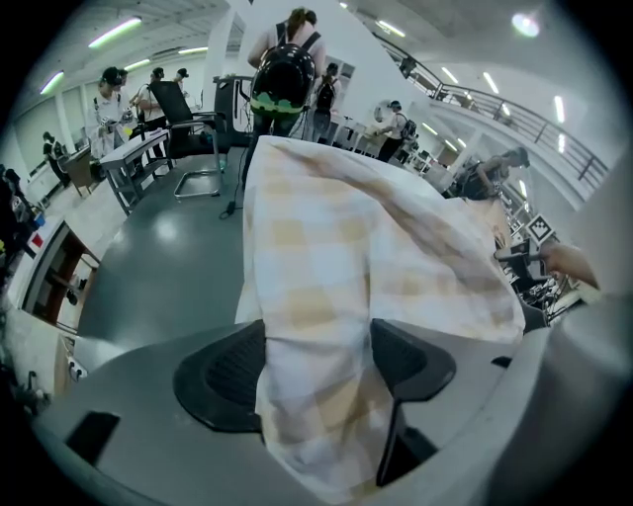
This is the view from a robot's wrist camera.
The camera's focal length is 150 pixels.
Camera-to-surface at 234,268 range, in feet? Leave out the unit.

2.9

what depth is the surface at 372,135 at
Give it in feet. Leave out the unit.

9.4

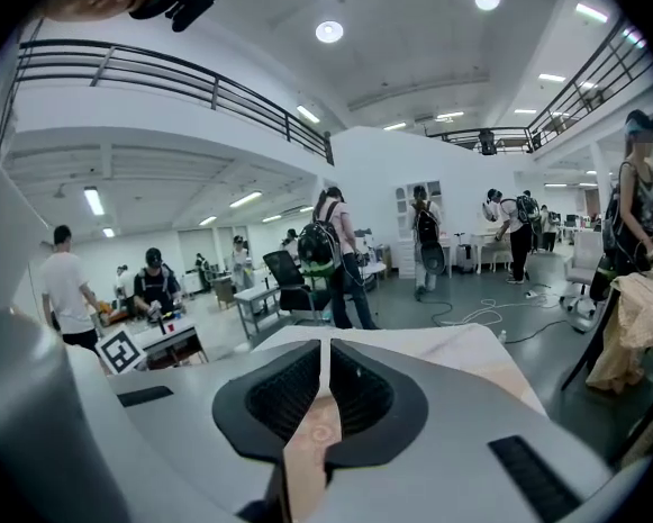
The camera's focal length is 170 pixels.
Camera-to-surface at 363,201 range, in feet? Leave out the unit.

11.9

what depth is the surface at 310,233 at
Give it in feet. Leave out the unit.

4.1

